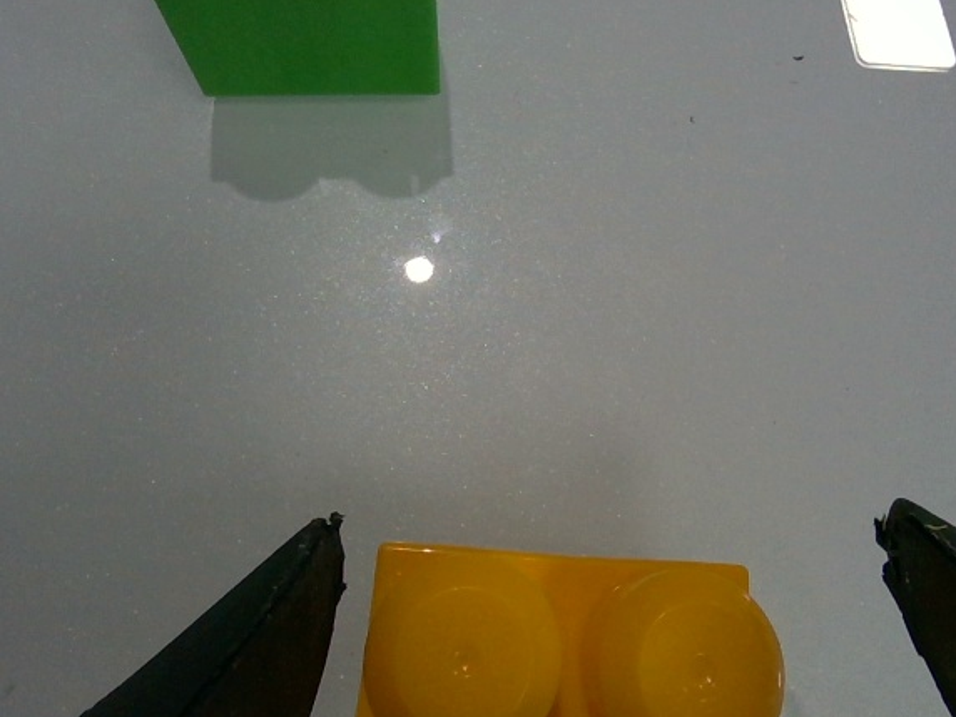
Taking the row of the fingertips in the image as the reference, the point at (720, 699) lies below it.
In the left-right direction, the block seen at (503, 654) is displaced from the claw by 0.013 m left.
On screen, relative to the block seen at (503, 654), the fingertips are higher.
